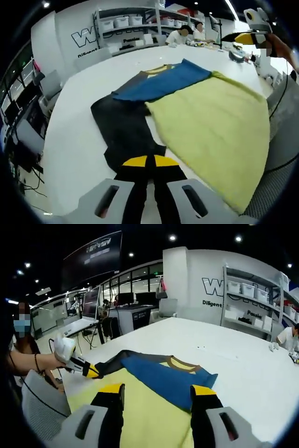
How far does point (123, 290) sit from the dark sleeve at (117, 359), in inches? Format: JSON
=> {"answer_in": 190.8}
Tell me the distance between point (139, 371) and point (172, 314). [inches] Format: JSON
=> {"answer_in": 85.7}
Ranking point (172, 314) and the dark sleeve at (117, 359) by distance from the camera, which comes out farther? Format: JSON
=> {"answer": "point (172, 314)"}
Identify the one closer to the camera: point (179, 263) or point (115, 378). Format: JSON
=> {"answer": "point (115, 378)"}
